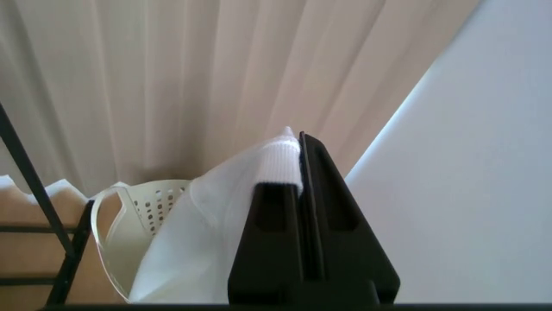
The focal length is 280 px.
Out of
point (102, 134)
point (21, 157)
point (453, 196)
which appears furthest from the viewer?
point (102, 134)

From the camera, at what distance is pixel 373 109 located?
906mm

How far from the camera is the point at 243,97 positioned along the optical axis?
2.684 feet

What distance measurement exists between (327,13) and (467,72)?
388 mm

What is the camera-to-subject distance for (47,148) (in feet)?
3.01

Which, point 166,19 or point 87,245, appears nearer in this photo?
point 166,19

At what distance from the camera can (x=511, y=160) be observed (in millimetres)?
593

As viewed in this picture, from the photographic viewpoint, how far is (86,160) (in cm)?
92.2

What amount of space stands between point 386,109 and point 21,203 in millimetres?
1271

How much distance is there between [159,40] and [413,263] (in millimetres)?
924

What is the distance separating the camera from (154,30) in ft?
2.14

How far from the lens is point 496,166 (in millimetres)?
621

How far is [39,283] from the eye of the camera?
80.3cm

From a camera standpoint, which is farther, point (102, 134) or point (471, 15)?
point (102, 134)

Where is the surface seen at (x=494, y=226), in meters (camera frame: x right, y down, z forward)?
(0.492, 0.159, 0.614)

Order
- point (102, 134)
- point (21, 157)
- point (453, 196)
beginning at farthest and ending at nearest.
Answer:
point (102, 134)
point (453, 196)
point (21, 157)

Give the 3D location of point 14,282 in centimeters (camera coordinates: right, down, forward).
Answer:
(-74.3, 36.2, 78.9)

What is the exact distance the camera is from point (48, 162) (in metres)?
0.96

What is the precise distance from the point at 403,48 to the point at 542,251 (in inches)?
21.11

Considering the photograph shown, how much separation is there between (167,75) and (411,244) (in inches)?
33.65

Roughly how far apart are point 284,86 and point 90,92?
1.785 ft

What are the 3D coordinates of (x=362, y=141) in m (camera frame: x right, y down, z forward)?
(0.322, -0.051, 1.015)

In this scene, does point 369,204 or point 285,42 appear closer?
point 285,42
